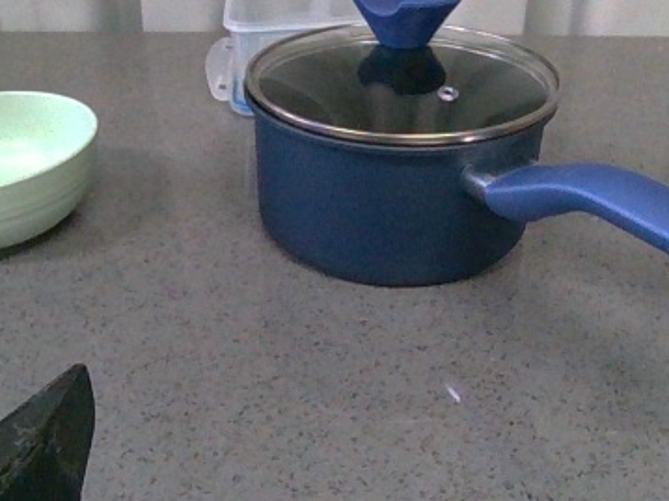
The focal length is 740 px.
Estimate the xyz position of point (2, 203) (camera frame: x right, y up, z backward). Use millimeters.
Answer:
(-170, 24, -375)

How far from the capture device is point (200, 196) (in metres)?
0.47

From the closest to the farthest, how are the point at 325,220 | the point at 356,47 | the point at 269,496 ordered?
the point at 269,496 < the point at 325,220 < the point at 356,47

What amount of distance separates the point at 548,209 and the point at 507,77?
10.6 cm

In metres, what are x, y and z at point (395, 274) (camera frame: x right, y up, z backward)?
(0.032, -0.012, -0.387)

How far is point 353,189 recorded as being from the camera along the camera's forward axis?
361mm

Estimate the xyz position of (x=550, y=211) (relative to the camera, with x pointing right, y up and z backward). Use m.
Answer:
(0.093, 0.017, -0.320)

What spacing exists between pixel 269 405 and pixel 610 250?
0.22 meters

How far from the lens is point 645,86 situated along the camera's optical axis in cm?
64.3

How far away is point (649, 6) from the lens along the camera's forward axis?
0.75m

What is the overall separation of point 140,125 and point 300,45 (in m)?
0.18

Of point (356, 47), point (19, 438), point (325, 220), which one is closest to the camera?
point (19, 438)

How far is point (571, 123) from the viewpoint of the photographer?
22.73 inches

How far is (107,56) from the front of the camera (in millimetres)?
689

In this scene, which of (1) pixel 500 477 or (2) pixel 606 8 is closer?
(1) pixel 500 477

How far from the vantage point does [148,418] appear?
31.6 centimetres

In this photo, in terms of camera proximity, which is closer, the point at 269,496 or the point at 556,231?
the point at 269,496

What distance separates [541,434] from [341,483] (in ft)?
0.28

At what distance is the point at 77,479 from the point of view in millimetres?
96

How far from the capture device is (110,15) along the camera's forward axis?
0.77 meters

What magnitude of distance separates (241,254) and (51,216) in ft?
0.35

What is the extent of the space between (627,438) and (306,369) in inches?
5.47

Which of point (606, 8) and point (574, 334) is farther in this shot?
point (606, 8)
